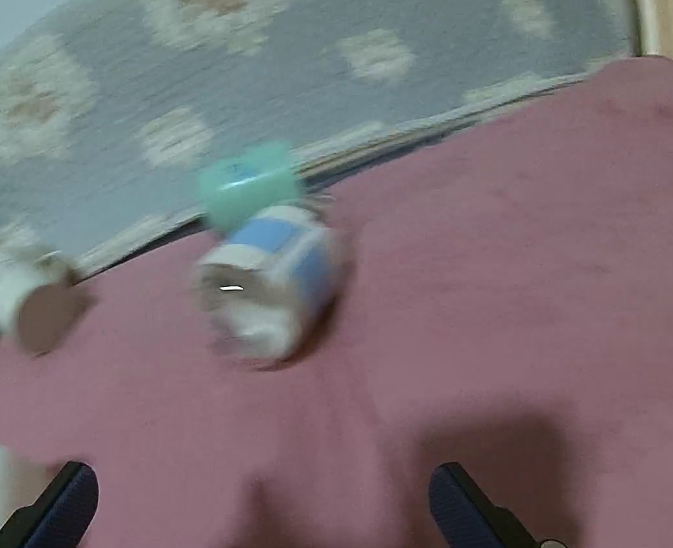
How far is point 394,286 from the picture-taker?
274mm

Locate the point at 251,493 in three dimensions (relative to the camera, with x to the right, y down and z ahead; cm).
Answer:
(-4.1, 11.1, 17.7)

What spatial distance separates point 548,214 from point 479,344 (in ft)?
0.462

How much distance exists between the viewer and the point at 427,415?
19.7 centimetres

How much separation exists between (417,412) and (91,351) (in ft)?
0.863

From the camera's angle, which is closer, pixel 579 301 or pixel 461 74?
pixel 579 301

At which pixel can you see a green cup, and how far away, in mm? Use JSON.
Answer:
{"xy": [248, 181], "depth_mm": 329}

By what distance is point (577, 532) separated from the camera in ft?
0.393

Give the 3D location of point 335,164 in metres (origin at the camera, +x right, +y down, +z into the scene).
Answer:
(0.002, -0.129, 0.460)

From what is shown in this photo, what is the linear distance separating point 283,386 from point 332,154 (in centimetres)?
31.0

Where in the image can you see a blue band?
[309,273]

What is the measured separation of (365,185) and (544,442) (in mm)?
307

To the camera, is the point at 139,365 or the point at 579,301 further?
the point at 139,365

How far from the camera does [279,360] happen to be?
255mm

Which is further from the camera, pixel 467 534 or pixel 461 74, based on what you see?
pixel 461 74

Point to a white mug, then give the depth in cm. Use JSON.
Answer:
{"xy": [24, 295], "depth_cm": 26.4}

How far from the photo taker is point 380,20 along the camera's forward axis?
1.551 ft

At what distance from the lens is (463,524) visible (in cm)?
8.3

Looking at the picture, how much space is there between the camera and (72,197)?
0.459 m

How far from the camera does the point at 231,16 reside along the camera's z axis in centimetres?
43.6
